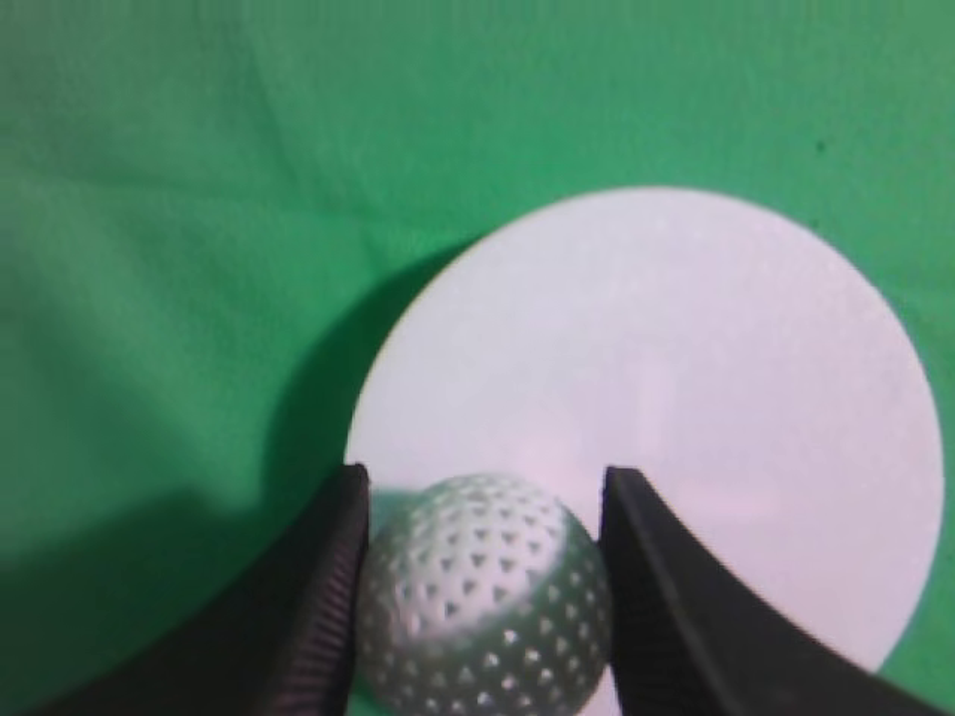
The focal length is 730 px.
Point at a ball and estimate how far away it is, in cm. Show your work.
Position in the image: (487, 595)
Edges: (360, 595), (609, 595)
Size in the image = 609 - 360 = 249 px
Real size: about 3.5 cm
Depth = focal length * real size / size in the image = 730 * 3.5 / 249 = 10.3 cm
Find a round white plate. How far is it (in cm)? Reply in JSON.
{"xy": [702, 390], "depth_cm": 14.7}
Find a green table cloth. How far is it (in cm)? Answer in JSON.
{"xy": [179, 223], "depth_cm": 16.5}
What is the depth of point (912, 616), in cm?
15.2
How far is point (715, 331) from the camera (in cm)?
14.5
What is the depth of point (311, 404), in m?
0.162
